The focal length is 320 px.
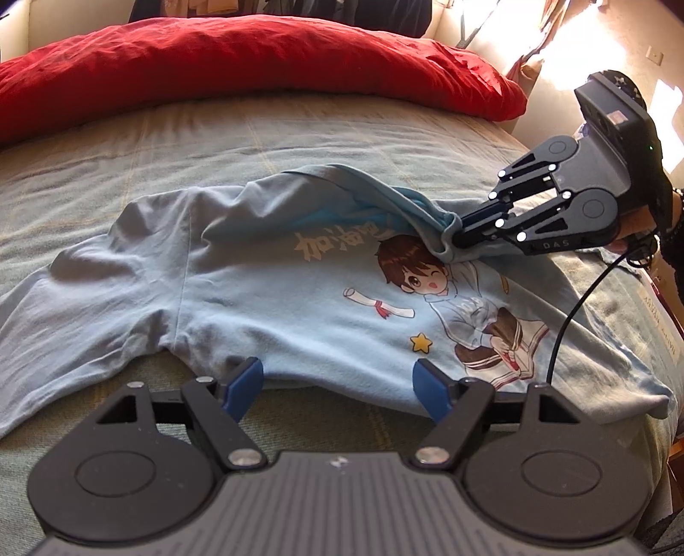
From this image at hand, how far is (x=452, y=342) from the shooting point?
19.6 centimetres

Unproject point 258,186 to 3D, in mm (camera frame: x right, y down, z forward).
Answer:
(-64, -82, 240)

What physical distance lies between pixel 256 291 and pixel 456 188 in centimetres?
30.0

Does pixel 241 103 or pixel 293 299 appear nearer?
pixel 293 299

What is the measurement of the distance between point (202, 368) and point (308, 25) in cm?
70.0

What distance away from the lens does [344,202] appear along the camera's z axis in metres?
0.256

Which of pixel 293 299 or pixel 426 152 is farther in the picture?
pixel 426 152

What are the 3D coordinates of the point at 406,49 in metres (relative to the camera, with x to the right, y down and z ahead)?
(0.169, -0.593, 0.614)

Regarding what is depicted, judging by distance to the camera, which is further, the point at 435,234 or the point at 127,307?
the point at 435,234

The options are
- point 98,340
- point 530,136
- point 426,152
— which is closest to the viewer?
point 98,340

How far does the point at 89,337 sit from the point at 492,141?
0.785 m

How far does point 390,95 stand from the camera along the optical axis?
590 mm

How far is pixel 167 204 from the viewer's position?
0.238 metres

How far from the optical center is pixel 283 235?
246 millimetres

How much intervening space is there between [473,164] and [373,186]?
0.314 m

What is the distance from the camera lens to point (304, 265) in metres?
0.228

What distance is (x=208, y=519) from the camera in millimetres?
39

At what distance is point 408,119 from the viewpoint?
0.537 metres

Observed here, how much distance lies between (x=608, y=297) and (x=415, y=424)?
358mm

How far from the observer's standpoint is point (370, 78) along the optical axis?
1.744ft

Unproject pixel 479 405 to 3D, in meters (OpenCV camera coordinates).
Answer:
(0.041, 0.034, 0.082)

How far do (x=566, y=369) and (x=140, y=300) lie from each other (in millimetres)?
330

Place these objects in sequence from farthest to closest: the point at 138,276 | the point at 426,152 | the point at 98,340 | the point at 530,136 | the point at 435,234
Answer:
1. the point at 530,136
2. the point at 426,152
3. the point at 435,234
4. the point at 138,276
5. the point at 98,340
